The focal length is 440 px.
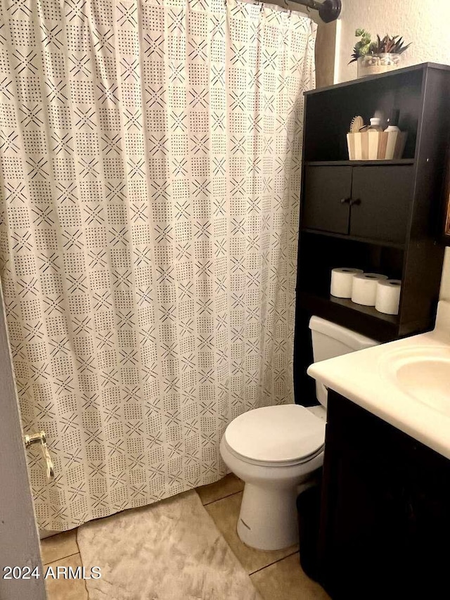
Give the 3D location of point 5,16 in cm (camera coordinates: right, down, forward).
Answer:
(-64, -83, 127)

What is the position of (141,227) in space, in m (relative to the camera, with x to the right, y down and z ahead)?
(-0.30, -0.26, 1.59)

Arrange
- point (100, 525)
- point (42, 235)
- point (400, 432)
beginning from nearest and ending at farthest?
1. point (400, 432)
2. point (42, 235)
3. point (100, 525)

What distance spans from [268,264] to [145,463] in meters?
1.01

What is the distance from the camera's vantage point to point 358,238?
1635 mm

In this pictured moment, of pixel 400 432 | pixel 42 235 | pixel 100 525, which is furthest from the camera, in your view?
pixel 100 525

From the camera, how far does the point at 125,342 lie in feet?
5.49

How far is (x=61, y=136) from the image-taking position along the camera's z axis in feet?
4.60

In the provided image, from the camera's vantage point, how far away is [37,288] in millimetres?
1465

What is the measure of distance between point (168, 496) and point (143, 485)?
14 centimetres

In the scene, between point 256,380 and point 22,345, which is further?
point 256,380

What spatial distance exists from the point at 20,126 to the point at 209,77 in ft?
2.24

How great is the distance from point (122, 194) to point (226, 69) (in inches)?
24.3

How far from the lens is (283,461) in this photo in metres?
1.53

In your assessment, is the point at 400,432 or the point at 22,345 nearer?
the point at 400,432

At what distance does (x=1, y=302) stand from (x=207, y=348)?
1377mm

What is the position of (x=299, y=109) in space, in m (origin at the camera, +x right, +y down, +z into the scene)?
(0.31, -0.80, 1.83)

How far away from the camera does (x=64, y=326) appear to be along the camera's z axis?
155cm

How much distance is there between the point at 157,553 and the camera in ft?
5.50

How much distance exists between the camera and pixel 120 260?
158 centimetres

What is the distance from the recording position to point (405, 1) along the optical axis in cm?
154

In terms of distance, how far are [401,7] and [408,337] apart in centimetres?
118

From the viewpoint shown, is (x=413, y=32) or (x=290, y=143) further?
(x=290, y=143)
